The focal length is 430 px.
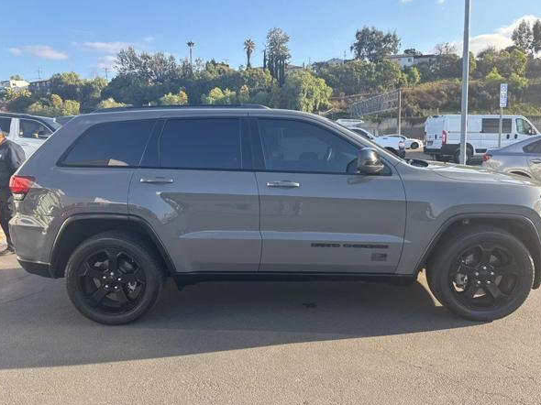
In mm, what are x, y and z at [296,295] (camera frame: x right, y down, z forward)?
(268, 953, 4426)

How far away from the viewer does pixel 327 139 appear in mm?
3699

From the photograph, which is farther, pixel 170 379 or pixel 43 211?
pixel 43 211

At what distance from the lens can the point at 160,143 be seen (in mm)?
3716

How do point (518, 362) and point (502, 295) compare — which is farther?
point (502, 295)

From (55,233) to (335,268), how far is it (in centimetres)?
238

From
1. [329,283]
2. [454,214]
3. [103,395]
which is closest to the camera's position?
[103,395]

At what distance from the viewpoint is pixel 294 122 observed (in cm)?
374

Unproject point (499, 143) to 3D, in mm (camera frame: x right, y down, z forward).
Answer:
(9233, -2386, 17415)

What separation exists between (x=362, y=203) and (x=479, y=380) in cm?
149

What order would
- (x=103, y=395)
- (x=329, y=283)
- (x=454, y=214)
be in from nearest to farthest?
(x=103, y=395), (x=454, y=214), (x=329, y=283)

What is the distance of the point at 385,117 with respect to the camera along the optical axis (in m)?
58.3

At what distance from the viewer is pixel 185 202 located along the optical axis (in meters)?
3.56

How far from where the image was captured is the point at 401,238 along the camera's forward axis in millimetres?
3551

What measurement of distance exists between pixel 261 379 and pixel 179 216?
4.72 feet

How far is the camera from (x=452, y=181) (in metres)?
3.57

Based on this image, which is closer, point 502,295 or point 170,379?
point 170,379

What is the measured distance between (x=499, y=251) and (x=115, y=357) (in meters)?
3.23

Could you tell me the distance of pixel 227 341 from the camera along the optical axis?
11.4 ft

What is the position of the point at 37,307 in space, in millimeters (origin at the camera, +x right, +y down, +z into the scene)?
(-2306, 1038, 4290)

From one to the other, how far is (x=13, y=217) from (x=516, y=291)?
440 centimetres

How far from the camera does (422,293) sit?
14.5 feet

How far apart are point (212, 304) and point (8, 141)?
3.83 m
